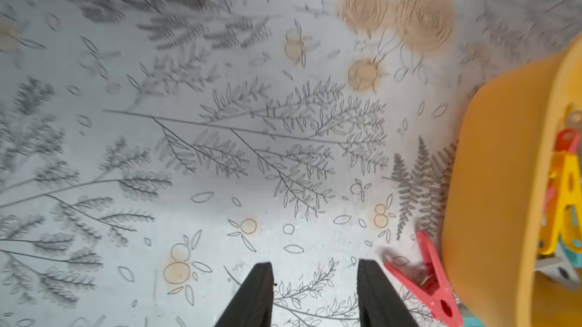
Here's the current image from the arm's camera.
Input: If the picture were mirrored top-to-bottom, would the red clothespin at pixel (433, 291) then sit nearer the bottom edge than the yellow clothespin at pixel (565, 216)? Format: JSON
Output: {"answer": "no"}
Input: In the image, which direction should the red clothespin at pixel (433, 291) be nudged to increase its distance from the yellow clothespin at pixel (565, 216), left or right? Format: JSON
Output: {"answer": "left"}
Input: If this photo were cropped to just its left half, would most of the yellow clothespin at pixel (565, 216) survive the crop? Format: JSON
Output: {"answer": "no"}
